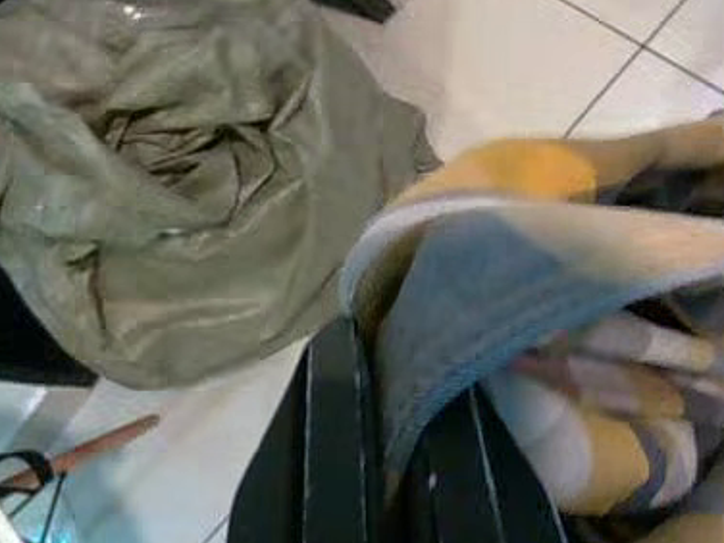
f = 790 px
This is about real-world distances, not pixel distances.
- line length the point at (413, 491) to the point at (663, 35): 105.7cm
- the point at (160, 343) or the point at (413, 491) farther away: the point at (160, 343)
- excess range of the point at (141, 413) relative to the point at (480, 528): 124.8cm
